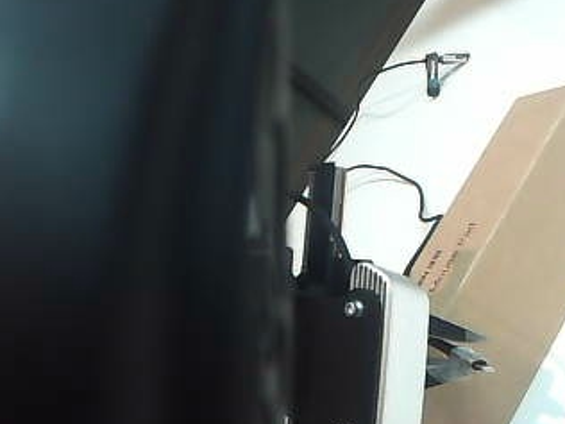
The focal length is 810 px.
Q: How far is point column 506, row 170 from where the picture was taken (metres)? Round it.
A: I'd say 0.47m.
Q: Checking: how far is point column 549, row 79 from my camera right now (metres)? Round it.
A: Around 0.66m.
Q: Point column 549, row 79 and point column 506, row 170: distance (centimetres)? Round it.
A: Best guess: 22cm.
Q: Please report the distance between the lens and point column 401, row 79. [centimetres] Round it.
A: Looks like 101cm.
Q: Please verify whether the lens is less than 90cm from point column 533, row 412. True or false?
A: True.
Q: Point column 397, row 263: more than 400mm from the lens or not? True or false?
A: True.
